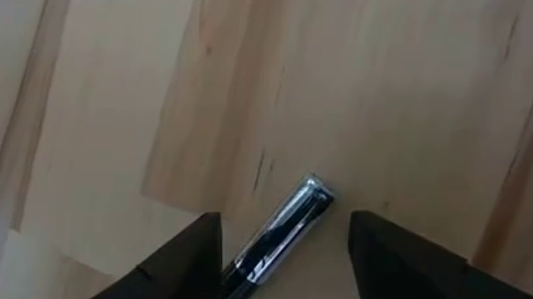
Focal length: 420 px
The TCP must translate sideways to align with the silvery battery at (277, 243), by 0.1 centimeters to the left.
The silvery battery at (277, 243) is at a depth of 11.4 centimeters.
